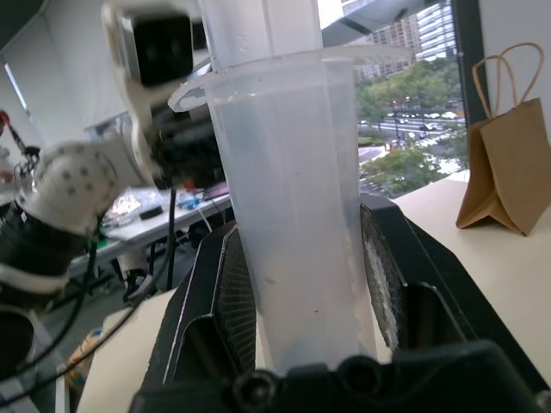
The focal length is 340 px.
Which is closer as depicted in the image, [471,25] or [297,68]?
[297,68]

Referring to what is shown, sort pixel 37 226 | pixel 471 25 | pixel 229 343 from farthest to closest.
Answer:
pixel 471 25, pixel 37 226, pixel 229 343

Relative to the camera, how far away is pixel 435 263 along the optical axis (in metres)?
0.063

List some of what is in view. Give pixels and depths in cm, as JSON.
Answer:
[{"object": "syringe barrel", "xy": [293, 224], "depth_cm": 8.0}]

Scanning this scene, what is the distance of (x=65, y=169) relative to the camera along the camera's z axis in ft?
0.803

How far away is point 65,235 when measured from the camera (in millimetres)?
258

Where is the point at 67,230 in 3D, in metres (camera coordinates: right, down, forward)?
(-0.156, 0.019, 0.258)

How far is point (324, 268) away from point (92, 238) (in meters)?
0.263

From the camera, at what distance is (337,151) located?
0.077m

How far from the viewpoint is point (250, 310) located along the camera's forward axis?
0.084 metres

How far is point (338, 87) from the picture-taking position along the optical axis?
2.91 inches

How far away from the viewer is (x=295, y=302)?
0.087 meters

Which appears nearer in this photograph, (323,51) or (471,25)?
(323,51)

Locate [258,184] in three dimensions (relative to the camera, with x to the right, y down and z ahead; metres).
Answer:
(-0.003, -0.005, 0.079)

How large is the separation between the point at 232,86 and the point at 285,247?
0.039 meters

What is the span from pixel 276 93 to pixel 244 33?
0.016 meters

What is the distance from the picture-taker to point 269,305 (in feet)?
0.293
